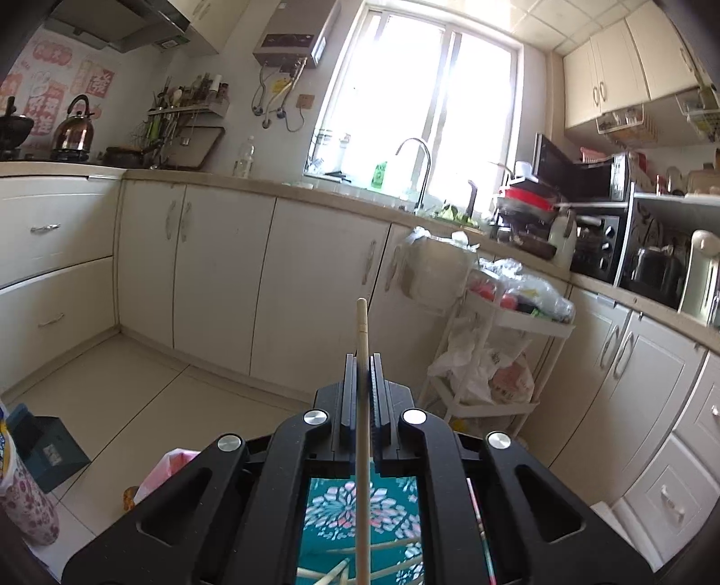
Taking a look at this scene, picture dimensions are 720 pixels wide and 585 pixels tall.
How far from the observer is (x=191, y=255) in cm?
87.5

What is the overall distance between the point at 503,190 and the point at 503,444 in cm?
131.4

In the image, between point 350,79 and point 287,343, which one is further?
point 350,79

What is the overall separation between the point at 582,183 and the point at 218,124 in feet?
6.761

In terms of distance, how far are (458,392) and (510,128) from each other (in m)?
1.557

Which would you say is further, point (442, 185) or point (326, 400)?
point (442, 185)

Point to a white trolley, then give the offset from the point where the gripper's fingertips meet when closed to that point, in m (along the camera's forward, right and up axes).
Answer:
(503, 324), offset (0.479, 0.356, -0.044)

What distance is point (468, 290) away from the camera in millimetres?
728

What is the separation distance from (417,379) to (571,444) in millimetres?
637

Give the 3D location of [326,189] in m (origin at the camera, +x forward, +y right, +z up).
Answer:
(1.343, -0.164, 0.527)

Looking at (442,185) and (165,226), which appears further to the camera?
(442,185)

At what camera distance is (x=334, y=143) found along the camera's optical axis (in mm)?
1336

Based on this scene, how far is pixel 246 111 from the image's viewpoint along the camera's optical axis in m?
1.205

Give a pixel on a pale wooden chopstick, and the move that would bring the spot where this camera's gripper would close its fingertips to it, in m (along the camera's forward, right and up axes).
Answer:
(362,324), offset (0.010, 0.002, 0.018)

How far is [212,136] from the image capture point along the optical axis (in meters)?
1.188

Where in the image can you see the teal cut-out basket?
(328, 513)

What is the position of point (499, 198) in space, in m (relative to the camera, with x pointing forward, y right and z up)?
(1.105, 0.651, 0.433)

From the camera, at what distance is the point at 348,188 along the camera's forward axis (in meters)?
1.349

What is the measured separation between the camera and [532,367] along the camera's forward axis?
863mm

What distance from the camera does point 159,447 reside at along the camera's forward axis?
0.587 m
